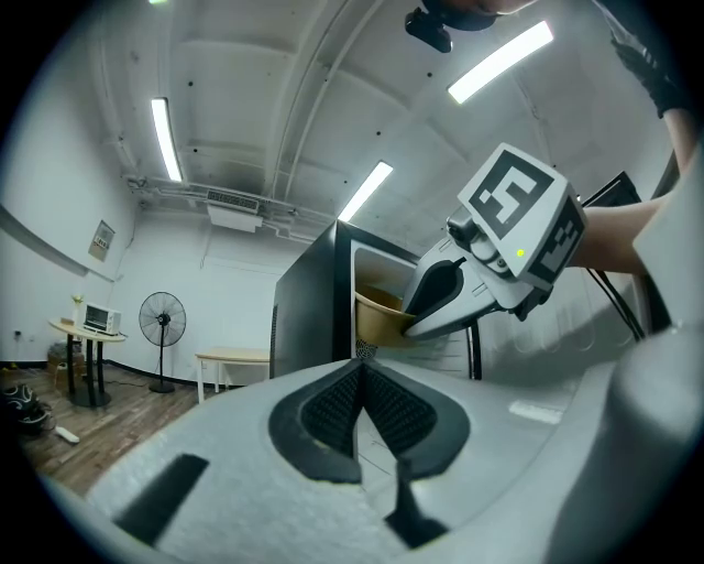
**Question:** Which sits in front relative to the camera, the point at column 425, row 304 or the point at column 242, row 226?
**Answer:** The point at column 425, row 304

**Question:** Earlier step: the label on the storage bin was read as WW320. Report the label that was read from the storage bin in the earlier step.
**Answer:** WW320

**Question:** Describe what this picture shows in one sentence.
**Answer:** A fisheye view of a white-walled room shows gripper jaws in the foreground, with another gripper bearing a black-and-white marker holding a tan container at the opening of a dark box-shaped appliance.

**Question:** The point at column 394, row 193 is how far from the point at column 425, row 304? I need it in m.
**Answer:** Around 3.35 meters

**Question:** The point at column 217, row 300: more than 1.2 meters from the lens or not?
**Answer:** Yes

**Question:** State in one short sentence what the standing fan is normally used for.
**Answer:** It is used to move air and cool a room.

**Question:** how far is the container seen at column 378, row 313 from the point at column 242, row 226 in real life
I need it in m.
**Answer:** Around 3.22 meters

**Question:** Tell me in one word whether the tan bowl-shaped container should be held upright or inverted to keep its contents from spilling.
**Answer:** Upright

